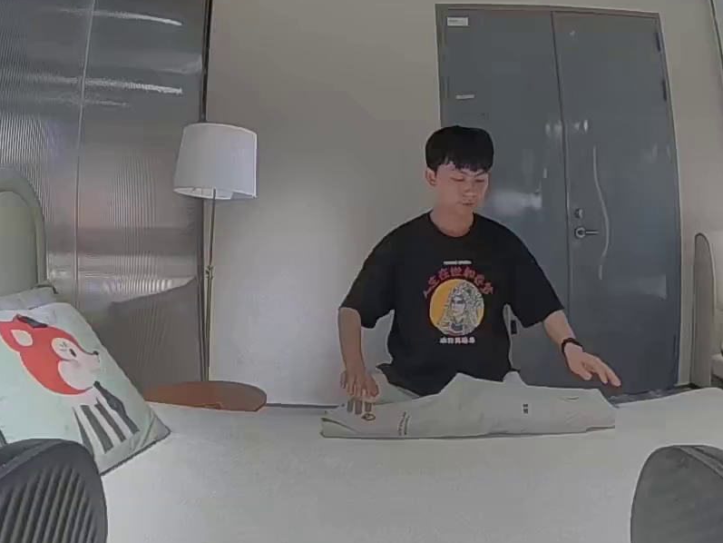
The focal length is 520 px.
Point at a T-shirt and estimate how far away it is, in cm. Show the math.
Location: (444, 287)
Edge pixels: (388, 341), (530, 253)
Size in pixels = sqrt((530 - 388)**2 + (341 - 253)**2) = 167 px
Actual size ~ 50.1 cm
Depth = focal length * actual size / size in pixels = 520 * 50.1 / 167 = 156.0 cm
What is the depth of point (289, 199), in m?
2.856
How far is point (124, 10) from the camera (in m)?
1.988
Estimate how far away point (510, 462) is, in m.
0.916
